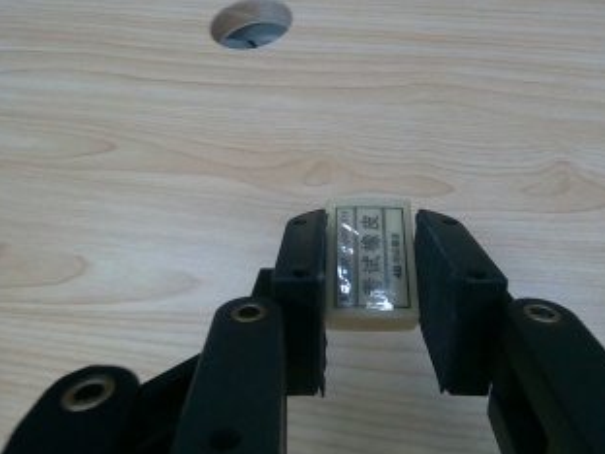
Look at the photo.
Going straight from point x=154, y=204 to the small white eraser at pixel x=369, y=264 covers 13 centimetres.
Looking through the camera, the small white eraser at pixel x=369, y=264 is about 10 centimetres away.
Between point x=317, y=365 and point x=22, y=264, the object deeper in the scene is point x=22, y=264.
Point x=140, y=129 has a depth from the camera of 22 centimetres.
